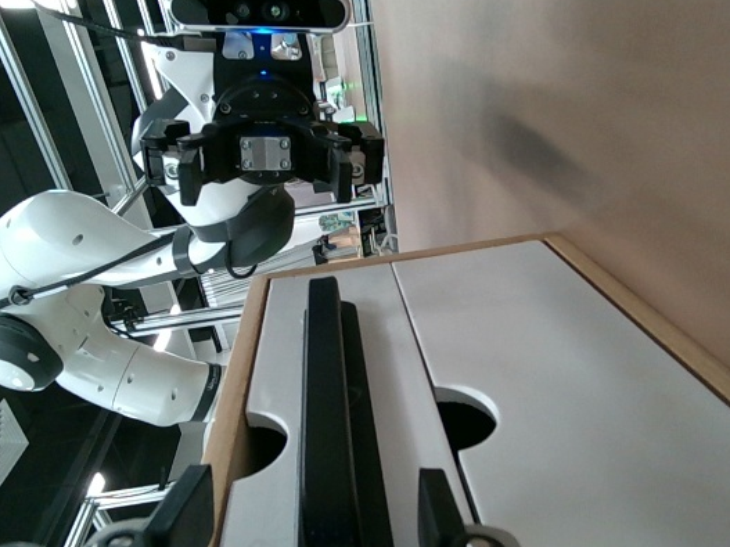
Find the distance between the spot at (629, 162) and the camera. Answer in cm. Its depth is about 26.4 cm.
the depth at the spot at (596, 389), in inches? I'd say 8.2 in.
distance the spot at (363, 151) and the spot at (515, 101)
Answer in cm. roughly 14.4 cm
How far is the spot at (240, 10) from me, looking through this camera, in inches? About 12.2 in from the camera.
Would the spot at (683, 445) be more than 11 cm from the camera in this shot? yes
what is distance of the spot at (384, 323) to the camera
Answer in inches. It's roughly 10.8 in from the lens.
